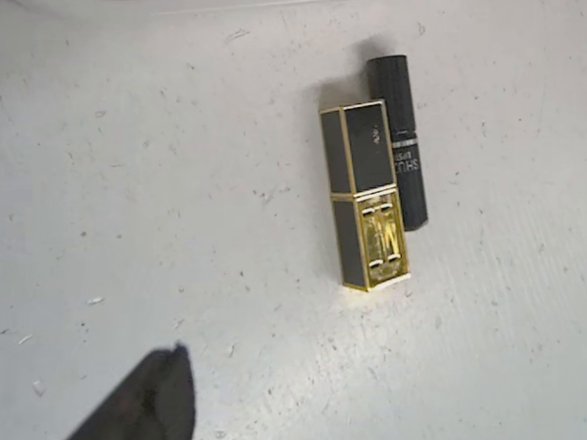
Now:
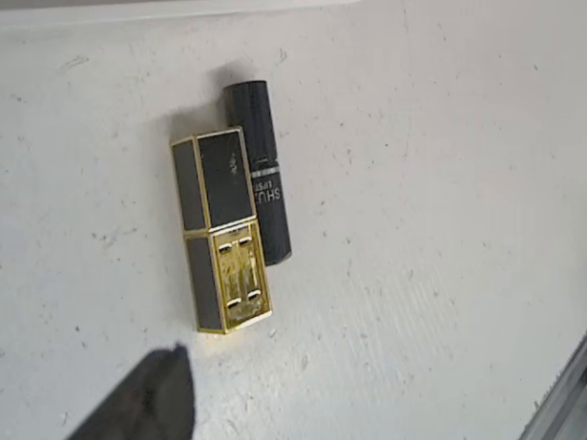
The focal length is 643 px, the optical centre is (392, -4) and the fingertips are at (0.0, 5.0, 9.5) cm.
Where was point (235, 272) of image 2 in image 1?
[376, 235]
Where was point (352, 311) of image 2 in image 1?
[484, 279]
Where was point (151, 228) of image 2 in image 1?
[302, 188]
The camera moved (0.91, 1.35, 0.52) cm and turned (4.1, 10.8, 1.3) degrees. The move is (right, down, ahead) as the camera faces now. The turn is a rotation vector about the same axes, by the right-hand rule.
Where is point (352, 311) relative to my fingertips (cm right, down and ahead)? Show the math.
In image 1: (484, 279)
Lens distortion: small
With the camera's turn undone = (484, 279) rotated by (-4.1, -10.8, -1.3) degrees = (370, 332)
Shift in y = 332 - 311 = 21 px
Pixels from centre = 332 - (-4) = 336 px
Depth = (focal length * move down - pixels from centre * move ahead) / shift = (643 * 1.35 - 336 * 0.52) / 21 = (868.05 - 174.72) / 21 = 693.33 / 21 = 33.0 cm
Right of the camera ≈ -2.1 cm
Down from the camera ≈ 15.2 cm
Offset = (right, down, depth) - fingertips = (-2.1, 15.2, 33.0) - (0.0, 5.0, 9.5) = (-2.1, 10.2, 23.5) cm
Would closing now pinch that exact spot? no
